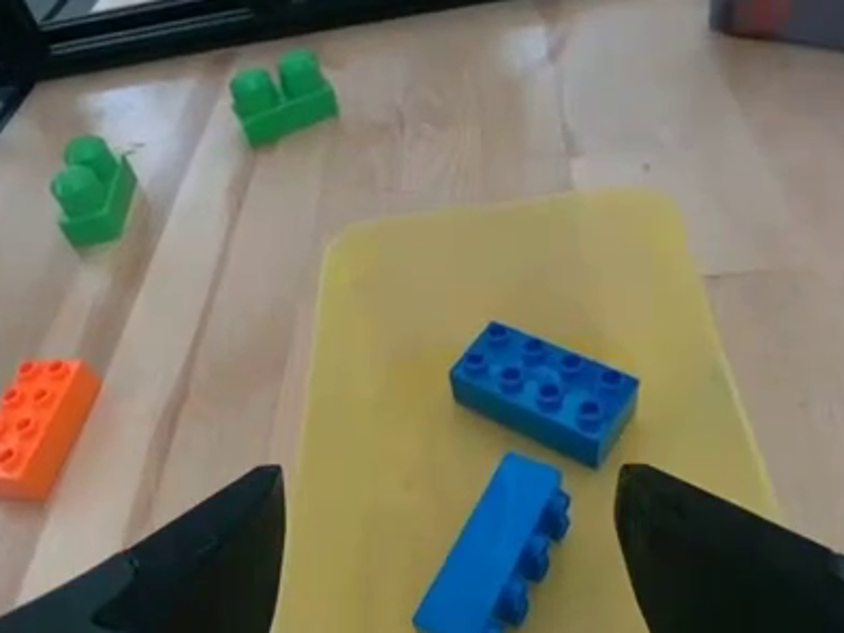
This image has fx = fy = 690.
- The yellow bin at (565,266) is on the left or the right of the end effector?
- I'd say right.
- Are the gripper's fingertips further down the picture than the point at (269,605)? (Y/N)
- N.
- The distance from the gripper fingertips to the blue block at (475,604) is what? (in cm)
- 10.1 centimeters from the fingertips.
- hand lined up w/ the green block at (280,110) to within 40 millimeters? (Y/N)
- N
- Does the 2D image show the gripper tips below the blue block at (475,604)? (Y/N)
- N.
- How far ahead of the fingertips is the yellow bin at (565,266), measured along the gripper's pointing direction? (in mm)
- That'd be 176 millimeters.
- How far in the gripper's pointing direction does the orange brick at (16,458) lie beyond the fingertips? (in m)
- Close to 0.155 meters.
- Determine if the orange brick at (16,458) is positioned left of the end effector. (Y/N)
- Y
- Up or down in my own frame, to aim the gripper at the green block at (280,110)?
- Move the gripper up.
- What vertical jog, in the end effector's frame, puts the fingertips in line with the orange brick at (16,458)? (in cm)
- Move 7.5 centimeters down.
